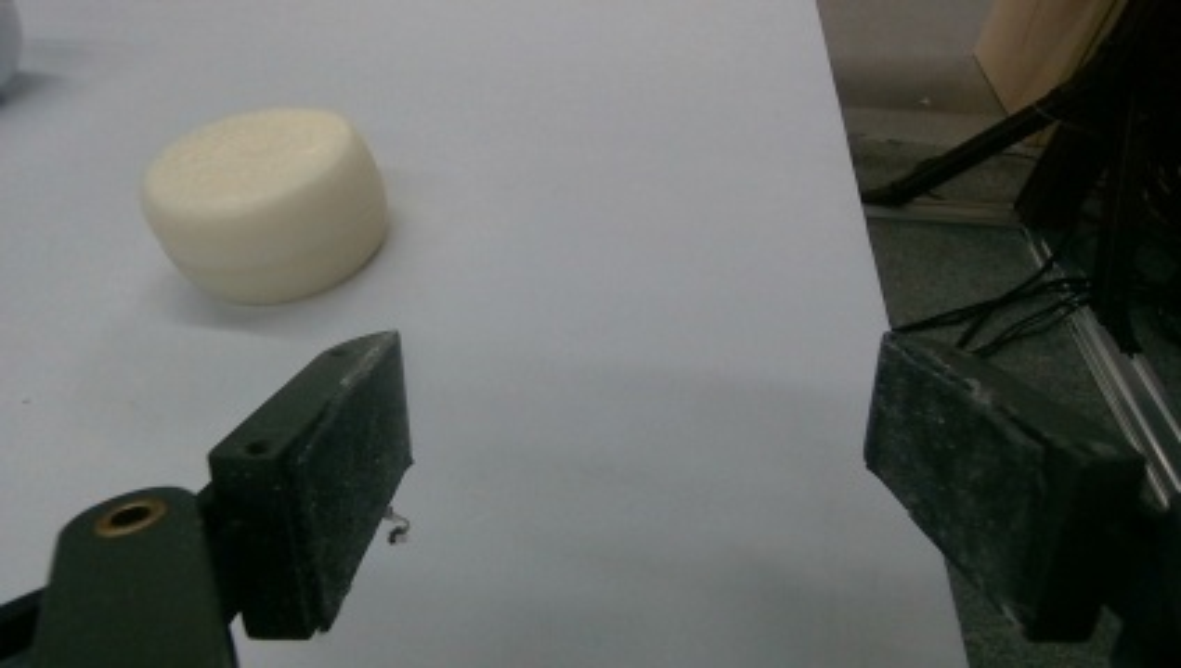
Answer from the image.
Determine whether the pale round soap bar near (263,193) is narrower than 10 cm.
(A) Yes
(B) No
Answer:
A
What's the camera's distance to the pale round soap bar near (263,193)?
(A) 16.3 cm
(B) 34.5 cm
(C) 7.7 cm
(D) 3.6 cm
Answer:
A
